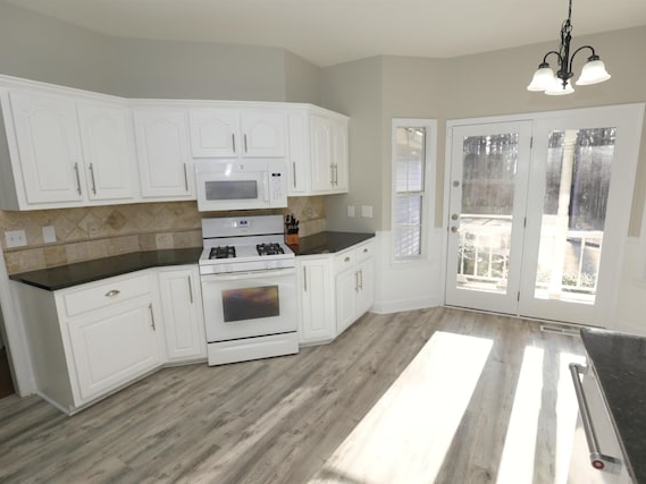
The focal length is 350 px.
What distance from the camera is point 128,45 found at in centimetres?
317

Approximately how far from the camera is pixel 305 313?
3.20 m

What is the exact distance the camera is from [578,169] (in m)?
3.29

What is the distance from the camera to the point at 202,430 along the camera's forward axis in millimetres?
2268

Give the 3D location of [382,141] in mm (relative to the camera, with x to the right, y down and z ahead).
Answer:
(651, -1105, 3767)

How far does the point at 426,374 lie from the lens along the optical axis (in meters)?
2.77

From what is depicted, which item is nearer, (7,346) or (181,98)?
(7,346)

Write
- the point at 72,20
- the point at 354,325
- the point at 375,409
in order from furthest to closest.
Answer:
the point at 354,325 > the point at 72,20 > the point at 375,409

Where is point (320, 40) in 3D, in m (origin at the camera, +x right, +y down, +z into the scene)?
(-0.02, -1.90, 3.27)

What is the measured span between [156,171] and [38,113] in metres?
0.83

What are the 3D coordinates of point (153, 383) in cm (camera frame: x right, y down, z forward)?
(-133, 112, 281)

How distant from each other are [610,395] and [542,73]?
1684 mm

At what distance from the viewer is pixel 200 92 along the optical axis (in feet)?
11.0

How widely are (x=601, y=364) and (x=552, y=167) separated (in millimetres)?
2858

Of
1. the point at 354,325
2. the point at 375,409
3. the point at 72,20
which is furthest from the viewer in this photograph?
the point at 354,325

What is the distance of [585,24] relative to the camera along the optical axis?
289 cm

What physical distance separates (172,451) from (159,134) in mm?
2372

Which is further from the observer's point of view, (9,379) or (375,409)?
(9,379)

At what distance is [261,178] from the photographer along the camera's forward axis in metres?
3.17

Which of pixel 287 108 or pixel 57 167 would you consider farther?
pixel 287 108

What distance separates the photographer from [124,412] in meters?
2.48

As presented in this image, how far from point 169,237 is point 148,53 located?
1679 mm

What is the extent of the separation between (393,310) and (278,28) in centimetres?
310
